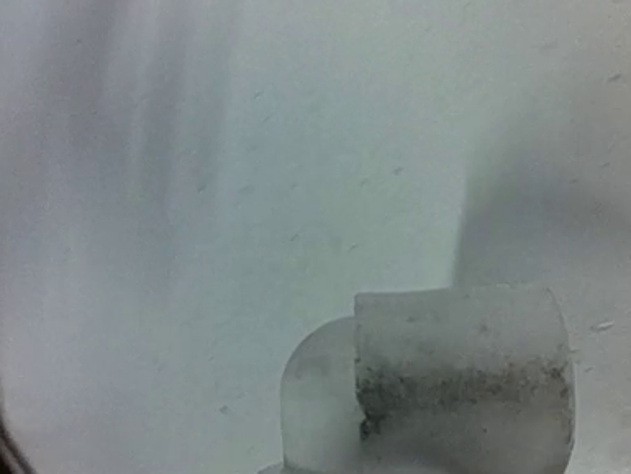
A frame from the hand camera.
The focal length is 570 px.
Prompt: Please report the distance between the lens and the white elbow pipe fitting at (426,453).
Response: 7.1 centimetres

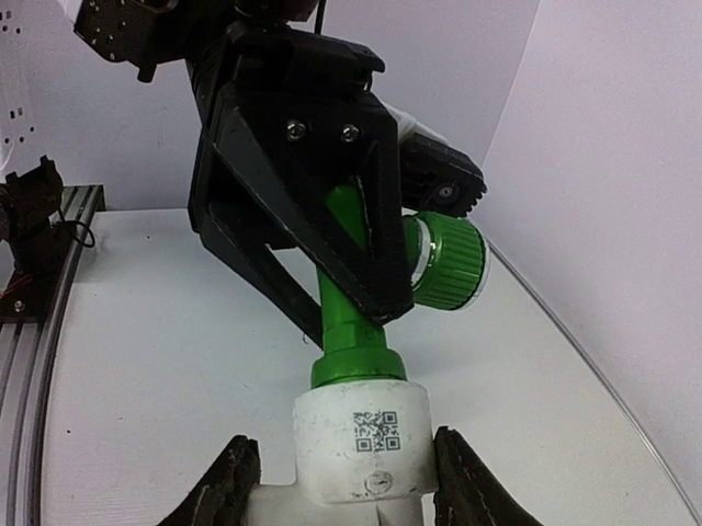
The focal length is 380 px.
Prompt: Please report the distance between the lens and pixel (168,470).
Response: 27.0 centimetres

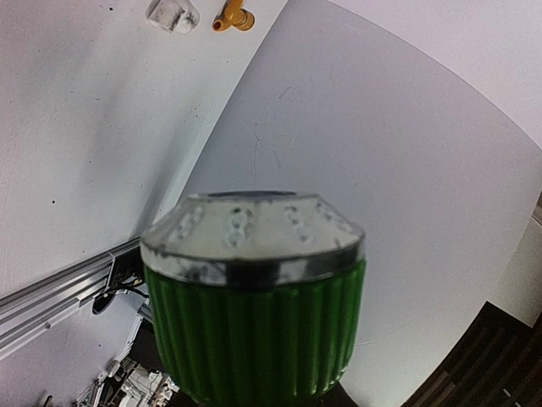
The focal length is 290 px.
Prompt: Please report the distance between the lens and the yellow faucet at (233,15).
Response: 40.4 centimetres

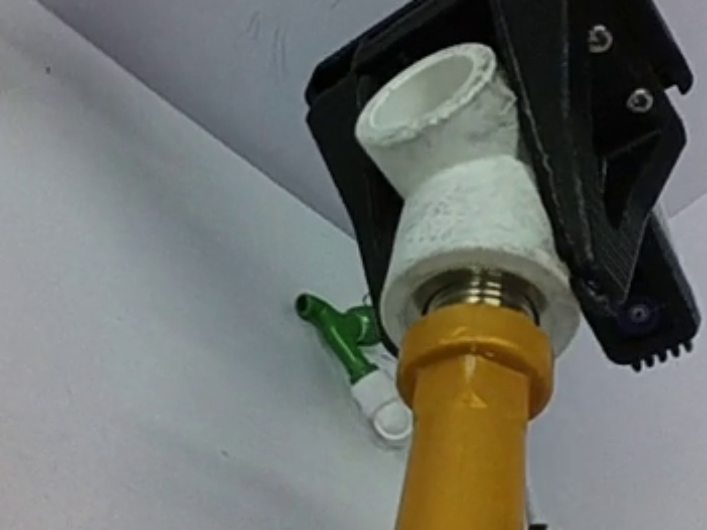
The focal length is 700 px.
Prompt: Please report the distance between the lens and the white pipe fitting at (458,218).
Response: 12.0 centimetres

